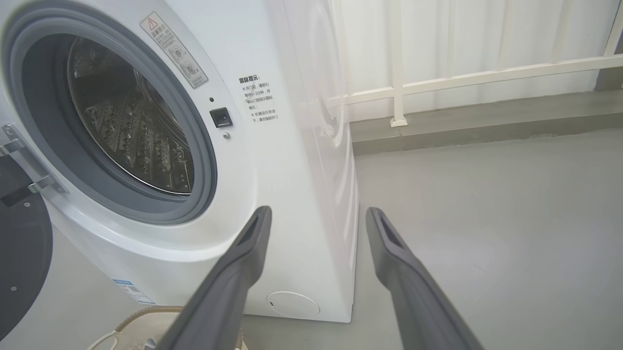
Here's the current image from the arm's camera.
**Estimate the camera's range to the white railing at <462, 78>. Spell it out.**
Eighty-six centimetres.

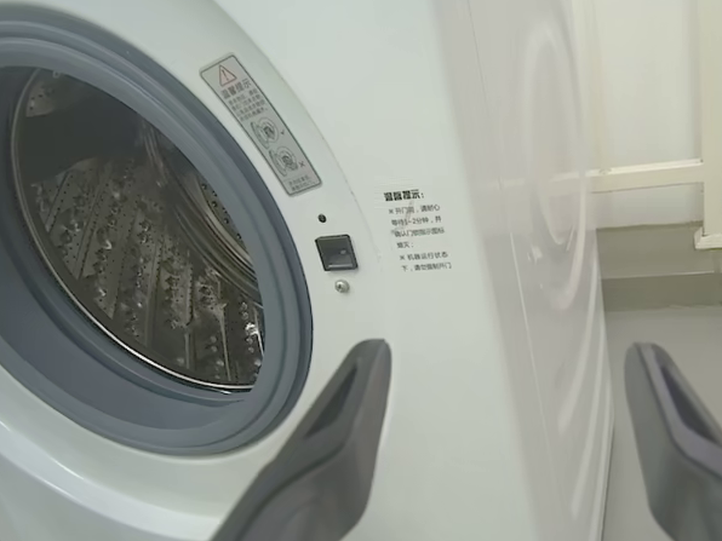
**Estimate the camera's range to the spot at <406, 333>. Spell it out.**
Thirty-three centimetres.

